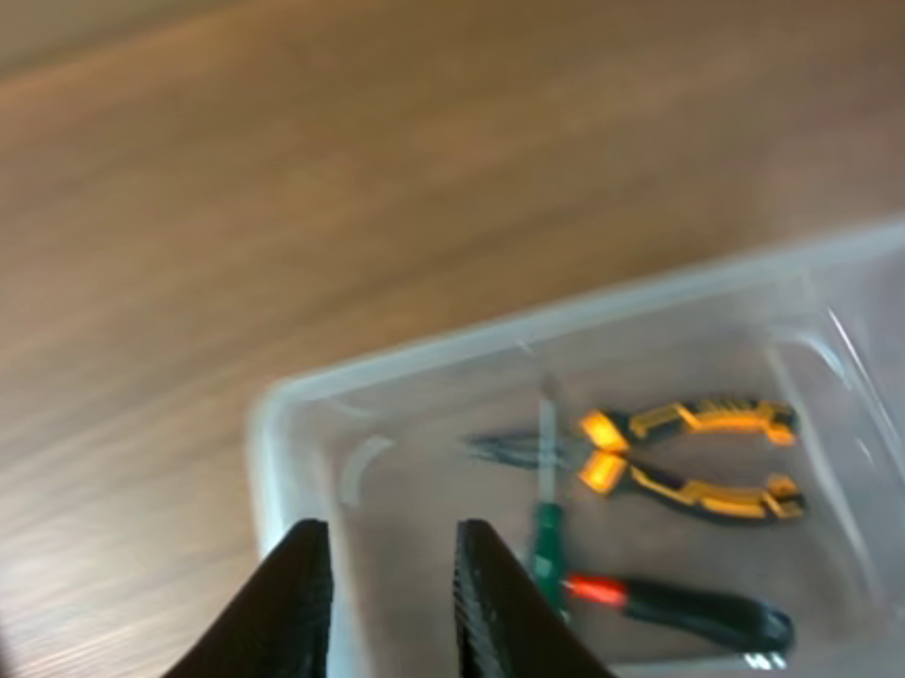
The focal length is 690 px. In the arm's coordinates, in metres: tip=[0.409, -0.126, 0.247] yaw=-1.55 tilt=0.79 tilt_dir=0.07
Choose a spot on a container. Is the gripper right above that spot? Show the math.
Container: pixel (276, 445)
Where the gripper would land: (420, 545)
Error right in the picture ≈ -0.054 m
Error up in the picture ≈ 0.036 m
Picture right, in the arm's axes = (cos(yaw), sin(yaw)) = (cos(-1.55), sin(-1.55)) = (0.021, -1.000)
Picture up, in the arm's axes = (-sin(yaw), cos(yaw)) = (1.000, 0.021)
Move = error right × picture right + error up × picture up = -0.054 × (0.021, -1.000) + 0.036 × (1.000, 0.021) = (0.035, 0.055) m
Goal = tip + move = (0.409, -0.126) + (0.035, 0.055) = (0.444, -0.071) m
Length of the move = √(0.035² + 0.055²) = 0.065 m
Lined up (within 0.02 m)? 0.065 ≥ 0.02, so no
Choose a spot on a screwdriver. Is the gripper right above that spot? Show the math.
Screwdriver: pixel (546, 508)
Where the gripper would land: (420, 545)
Error right in the picture ≈ 0.063 m
Error up in the picture ≈ 0.019 m
Picture right, in the arm's axes = (cos(yaw), sin(yaw)) = (cos(-1.55), sin(-1.55)) = (0.021, -1.000)
Picture up, in the arm's axes = (-sin(yaw), cos(yaw)) = (1.000, 0.021)
Move = error right × picture right + error up × picture up = 0.063 × (0.021, -1.000) + 0.019 × (1.000, 0.021) = (0.020, -0.063) m
Goal = tip + move = (0.409, -0.126) + (0.020, -0.063) = (0.429, -0.189) m
Length of the move = √(0.020² + (-0.063)²) = 0.066 m
Lined up (within 0.02 m)? 0.066 ≥ 0.02, so no
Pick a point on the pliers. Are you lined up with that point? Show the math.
Pliers: pixel (605, 472)
Where the gripper would land: (420, 545)
Error right in the picture ≈ 0.094 m
Error up in the picture ≈ 0.036 m
Picture right, in the arm's axes = (cos(yaw), sin(yaw)) = (cos(-1.55), sin(-1.55)) = (0.021, -1.000)
Picture up, in the arm's axes = (-sin(yaw), cos(yaw)) = (1.000, 0.021)
Move = error right × picture right + error up × picture up = 0.094 × (0.021, -1.000) + 0.036 × (1.000, 0.021) = (0.038, -0.093) m
Goal = tip + move = (0.409, -0.126) + (0.038, -0.093) = (0.447, -0.219) m
Length of the move = √(0.038² + (-0.093)²) = 0.100 m
Lined up (within 0.02 m)? 0.100 ≥ 0.02, so no
